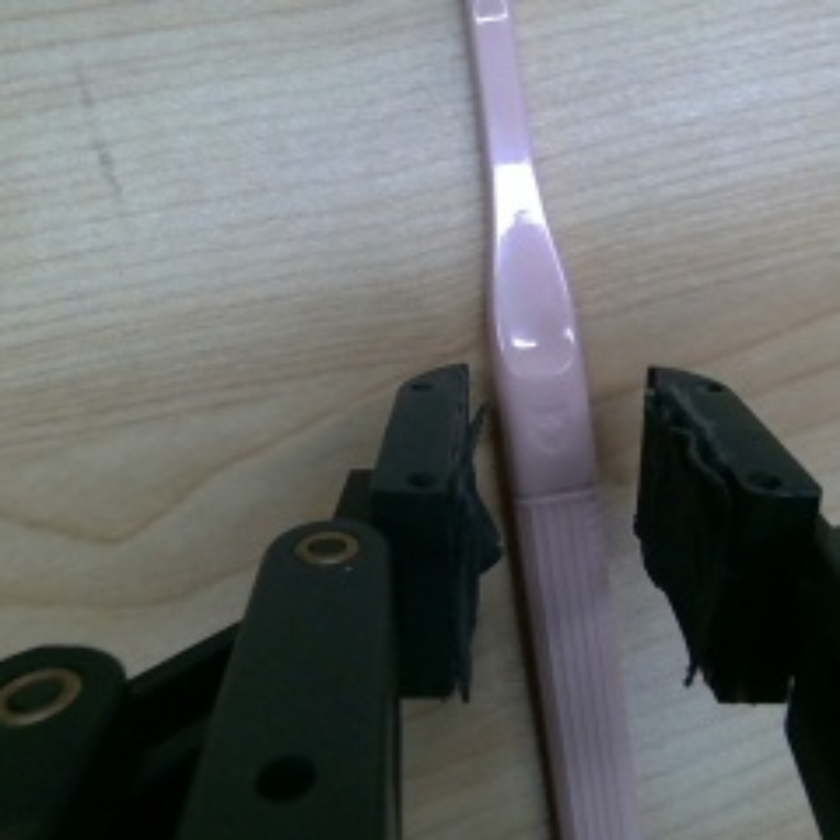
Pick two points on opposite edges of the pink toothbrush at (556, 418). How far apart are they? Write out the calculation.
True size ≈ 1.1 cm
Opposite edges: (503, 425), (590, 415)
Apparent size = √((590 − 503)² + (425 − 415)²) = 88 px
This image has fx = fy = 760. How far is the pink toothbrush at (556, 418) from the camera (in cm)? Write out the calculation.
Distance from the camera = focal length × true size / apparent size = 760 × 1.1 / 88 = 9.5 cm
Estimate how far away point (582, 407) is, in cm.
9.5
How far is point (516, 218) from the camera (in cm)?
10.5
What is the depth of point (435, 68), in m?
0.10
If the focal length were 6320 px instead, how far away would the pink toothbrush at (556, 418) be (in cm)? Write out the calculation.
Distance from the camera = focal length × true size / apparent size = 6320 × 1.1 / 88 = 79.0 cm
